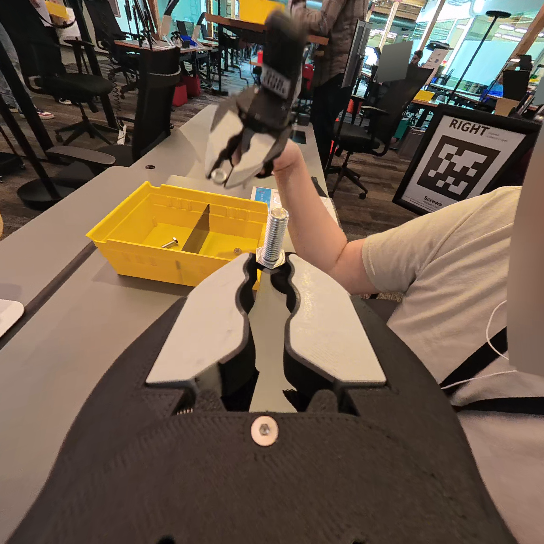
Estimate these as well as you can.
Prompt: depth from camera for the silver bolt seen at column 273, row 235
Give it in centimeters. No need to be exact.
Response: 11 centimetres.

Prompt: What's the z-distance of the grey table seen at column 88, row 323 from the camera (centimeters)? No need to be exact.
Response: 38 centimetres.

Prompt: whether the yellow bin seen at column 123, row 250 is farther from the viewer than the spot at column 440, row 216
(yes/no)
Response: Yes.

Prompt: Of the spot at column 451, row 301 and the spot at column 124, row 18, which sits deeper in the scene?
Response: The spot at column 124, row 18.

